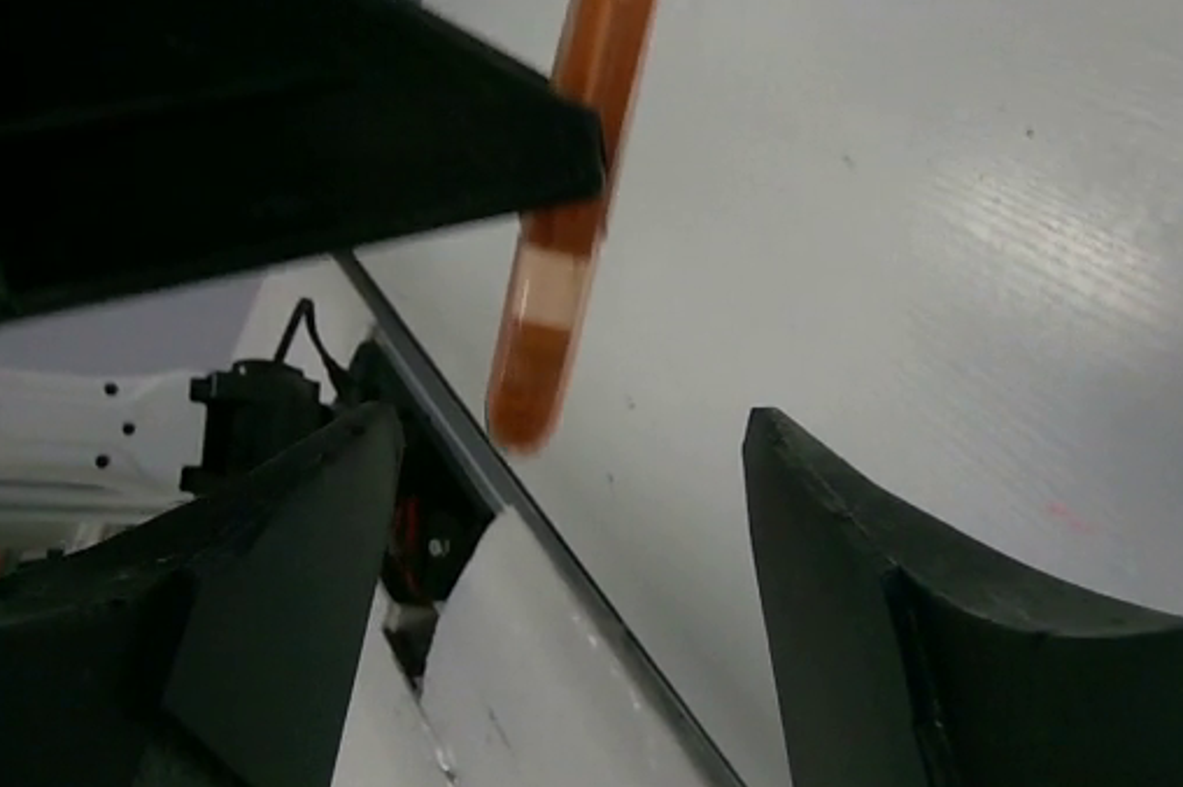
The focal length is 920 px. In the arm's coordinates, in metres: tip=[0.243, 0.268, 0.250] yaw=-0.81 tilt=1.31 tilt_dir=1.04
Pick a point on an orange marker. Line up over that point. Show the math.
Orange marker: at (606, 36)
Spot straight below the gripper: (566, 427)
Gap right in the image ≈ 0.032 m
Gap up in the image ≈ 0.048 m
Image right, in the arm's axes = (cos(yaw), sin(yaw)) = (cos(-0.81), sin(-0.81)) = (0.689, -0.724)
Image up, in the arm's axes = (-sin(yaw), cos(yaw)) = (0.724, 0.689)
Move = gap right × image right + gap up × image up = 0.032 × (0.689, -0.724) + 0.048 × (0.724, 0.689) = (0.057, 0.010) m
Target = tip + move = (0.243, 0.268) + (0.057, 0.010) = (0.300, 0.278) m
Distance to move = √(0.057² + 0.010²) = 0.058 m
Already lined up (within 0.02 m)? 0.058 ≥ 0.02, so no
